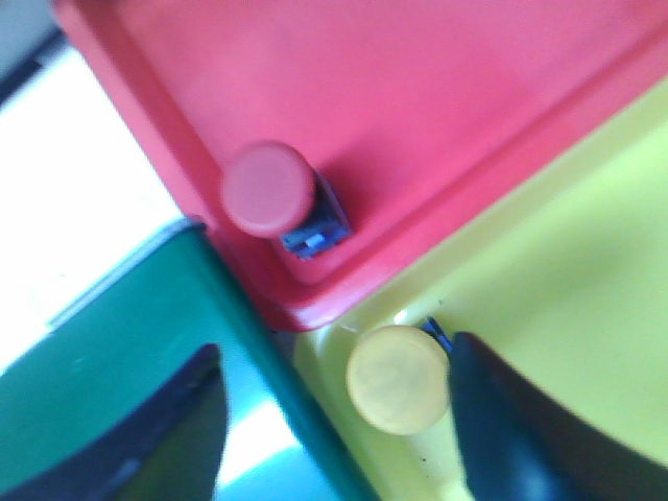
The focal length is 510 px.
When the spot at x=36, y=176 and the spot at x=190, y=179 are compared by camera distance, the farther is the spot at x=36, y=176.
The spot at x=44, y=237 lies at roughly 31.7 centimetres from the camera.
The picture puts the spot at x=57, y=277 at a depth of 31.2 centimetres.
The range from the camera to the spot at x=548, y=337 is 24.4 centimetres.
The depth at the spot at x=173, y=242 is 21.7 centimetres.
